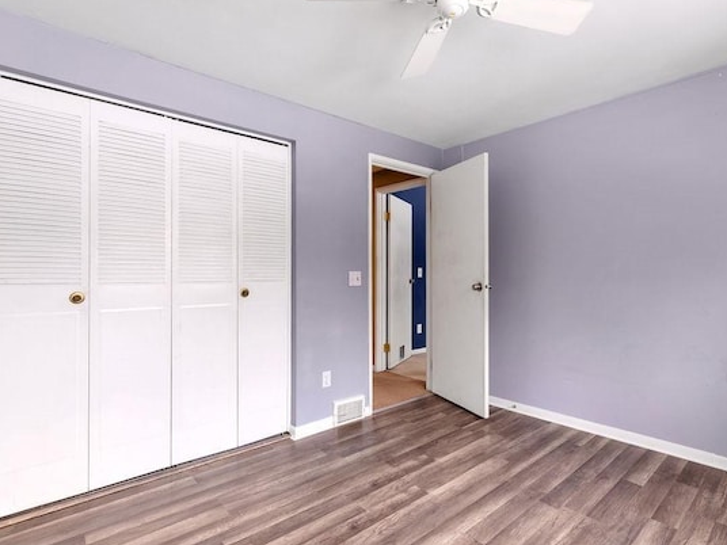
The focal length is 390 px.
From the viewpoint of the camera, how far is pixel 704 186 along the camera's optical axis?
2.12 m

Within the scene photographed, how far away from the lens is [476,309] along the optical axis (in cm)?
295

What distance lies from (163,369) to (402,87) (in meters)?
2.18

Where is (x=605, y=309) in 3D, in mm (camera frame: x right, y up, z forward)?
(1655, -254, 2539)

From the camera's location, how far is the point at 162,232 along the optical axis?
225 centimetres

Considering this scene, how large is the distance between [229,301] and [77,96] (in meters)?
1.29

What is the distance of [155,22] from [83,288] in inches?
51.5

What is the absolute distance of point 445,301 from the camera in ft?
10.9

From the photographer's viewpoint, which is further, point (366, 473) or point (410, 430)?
point (410, 430)

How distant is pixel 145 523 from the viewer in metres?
1.81

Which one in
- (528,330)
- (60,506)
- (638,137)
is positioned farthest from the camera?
(528,330)

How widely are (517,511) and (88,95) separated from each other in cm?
291

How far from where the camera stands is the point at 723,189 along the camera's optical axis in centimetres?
206

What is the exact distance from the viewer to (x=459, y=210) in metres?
3.13

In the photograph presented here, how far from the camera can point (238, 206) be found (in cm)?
252

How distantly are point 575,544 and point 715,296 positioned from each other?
5.23 feet

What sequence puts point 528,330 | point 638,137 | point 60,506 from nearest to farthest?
point 60,506 < point 638,137 < point 528,330

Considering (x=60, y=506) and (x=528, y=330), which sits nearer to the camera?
(x=60, y=506)

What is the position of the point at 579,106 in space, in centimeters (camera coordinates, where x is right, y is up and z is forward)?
(152, 116, 262)

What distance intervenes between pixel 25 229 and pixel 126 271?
436 millimetres

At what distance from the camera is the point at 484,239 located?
2857 millimetres

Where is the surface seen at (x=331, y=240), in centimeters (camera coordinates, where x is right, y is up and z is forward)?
(-22, 23, 284)

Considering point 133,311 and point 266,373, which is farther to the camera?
point 266,373
